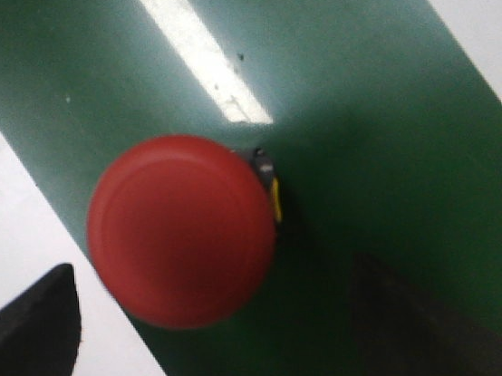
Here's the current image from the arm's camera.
1. Hey, how wide's the red button? Reply in plain English.
It's about 4.0 cm across.
2. What's the distance from my viewpoint to the red button? Reply in plain English.
The depth is 9.4 cm.
